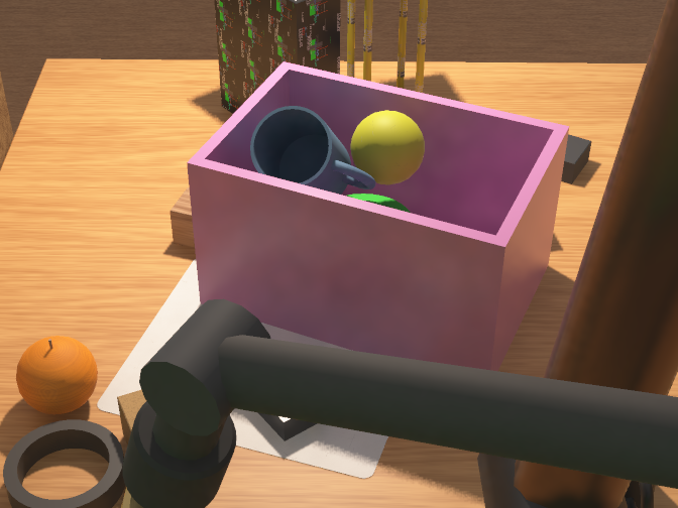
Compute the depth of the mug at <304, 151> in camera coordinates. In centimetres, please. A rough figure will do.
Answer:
116
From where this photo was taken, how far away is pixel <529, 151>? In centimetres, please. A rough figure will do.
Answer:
112
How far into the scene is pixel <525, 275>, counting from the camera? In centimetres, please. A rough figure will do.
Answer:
109
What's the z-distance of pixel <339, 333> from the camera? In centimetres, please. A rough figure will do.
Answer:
110
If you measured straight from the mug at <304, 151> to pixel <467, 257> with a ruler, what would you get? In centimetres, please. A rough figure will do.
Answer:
25
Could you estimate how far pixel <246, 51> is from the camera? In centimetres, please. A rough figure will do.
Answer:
135
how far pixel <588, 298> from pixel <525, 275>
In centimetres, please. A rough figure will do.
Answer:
45
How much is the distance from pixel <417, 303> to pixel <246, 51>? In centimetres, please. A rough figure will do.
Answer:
45
